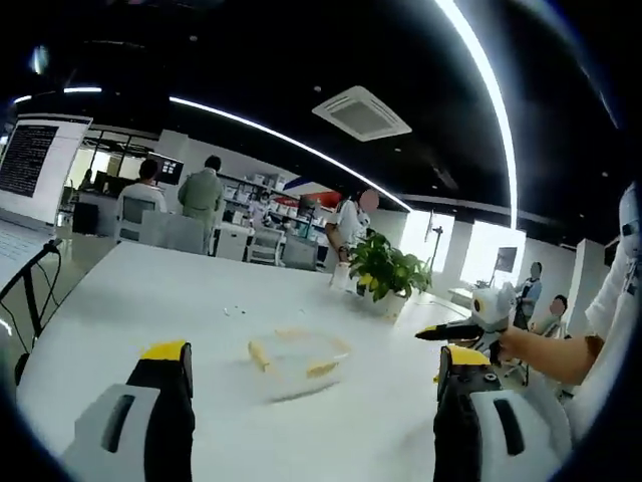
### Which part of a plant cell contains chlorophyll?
The chloroplast

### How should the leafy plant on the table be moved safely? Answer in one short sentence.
Hold it firmly by its pot and keep it upright so the leaves aren't crushed.

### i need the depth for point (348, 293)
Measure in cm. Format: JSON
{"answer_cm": 113}

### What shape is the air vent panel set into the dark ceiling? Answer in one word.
Square

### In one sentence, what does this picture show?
A wide-angle view from a gripper over a white table with a clear container and a leafy plant, in an office-like room with several people in the background.

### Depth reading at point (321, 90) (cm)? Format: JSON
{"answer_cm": 225}

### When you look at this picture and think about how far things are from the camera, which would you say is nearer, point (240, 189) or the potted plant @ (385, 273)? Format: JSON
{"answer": "potted plant @ (385, 273)"}

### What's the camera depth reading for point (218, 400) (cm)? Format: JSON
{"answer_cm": 23}

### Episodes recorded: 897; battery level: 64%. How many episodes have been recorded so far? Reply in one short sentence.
897 episodes have been recorded.

